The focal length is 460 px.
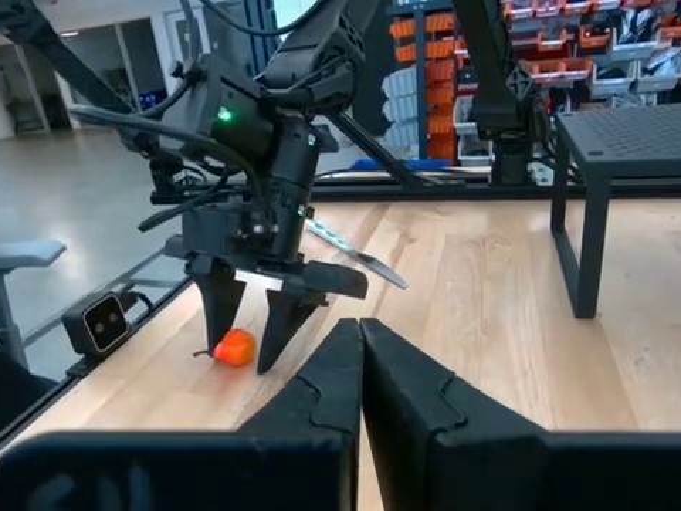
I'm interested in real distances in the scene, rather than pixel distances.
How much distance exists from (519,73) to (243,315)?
48.5cm

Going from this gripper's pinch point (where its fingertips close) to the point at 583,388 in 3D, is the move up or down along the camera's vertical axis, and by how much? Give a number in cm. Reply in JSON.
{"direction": "down", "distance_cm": 7.4}

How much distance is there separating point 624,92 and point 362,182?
1681 millimetres

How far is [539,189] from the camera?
664 mm

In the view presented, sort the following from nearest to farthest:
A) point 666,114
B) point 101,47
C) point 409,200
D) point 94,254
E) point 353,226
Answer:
point 666,114 → point 353,226 → point 409,200 → point 94,254 → point 101,47

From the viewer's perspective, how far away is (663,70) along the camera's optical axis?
73.12 inches

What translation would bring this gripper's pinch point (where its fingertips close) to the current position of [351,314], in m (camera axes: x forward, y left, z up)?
(0.336, -0.006, -0.038)

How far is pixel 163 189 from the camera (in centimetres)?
84.3

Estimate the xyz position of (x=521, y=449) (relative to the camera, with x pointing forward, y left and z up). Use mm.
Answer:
(38, -15, -16)

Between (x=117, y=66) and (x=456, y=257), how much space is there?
5156 mm

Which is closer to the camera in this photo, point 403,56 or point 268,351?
point 268,351

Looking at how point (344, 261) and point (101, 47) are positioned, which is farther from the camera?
point (101, 47)

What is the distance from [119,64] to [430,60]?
3654 millimetres

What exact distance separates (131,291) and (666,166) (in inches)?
18.67

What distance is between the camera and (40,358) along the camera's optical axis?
1885mm

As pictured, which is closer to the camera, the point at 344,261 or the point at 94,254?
the point at 344,261

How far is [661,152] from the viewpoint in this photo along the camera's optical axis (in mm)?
350

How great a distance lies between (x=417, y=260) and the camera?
21.15 inches

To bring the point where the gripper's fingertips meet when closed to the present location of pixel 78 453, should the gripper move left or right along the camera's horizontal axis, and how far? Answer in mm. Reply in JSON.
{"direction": "left", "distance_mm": 23}

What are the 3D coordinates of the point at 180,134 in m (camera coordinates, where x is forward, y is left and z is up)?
(0.307, 0.110, 0.083)

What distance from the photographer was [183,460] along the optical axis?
0.112ft

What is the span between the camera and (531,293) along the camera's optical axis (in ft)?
1.480

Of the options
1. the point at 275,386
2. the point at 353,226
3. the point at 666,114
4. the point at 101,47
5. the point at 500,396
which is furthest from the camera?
the point at 101,47

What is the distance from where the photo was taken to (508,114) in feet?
2.049

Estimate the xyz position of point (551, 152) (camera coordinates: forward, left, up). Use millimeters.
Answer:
(660, -293, 144)

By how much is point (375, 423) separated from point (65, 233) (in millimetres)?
3861

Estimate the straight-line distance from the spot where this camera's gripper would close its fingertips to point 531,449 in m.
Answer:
0.074
